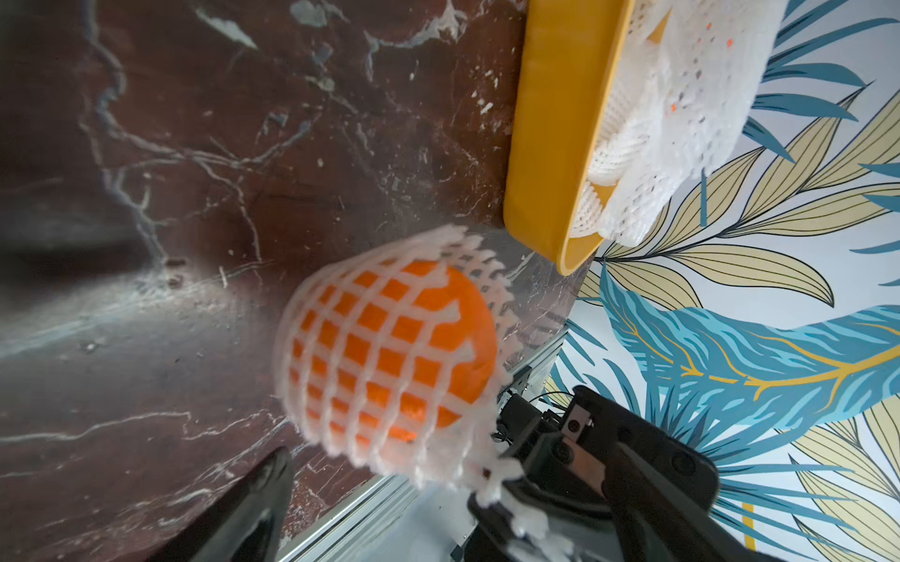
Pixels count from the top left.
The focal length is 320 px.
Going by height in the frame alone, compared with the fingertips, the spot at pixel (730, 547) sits lower.
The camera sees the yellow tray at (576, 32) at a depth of 0.168m.
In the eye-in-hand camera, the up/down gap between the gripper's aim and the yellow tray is 0.123m up.
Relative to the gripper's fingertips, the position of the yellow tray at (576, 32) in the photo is higher.
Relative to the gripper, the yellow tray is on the right.
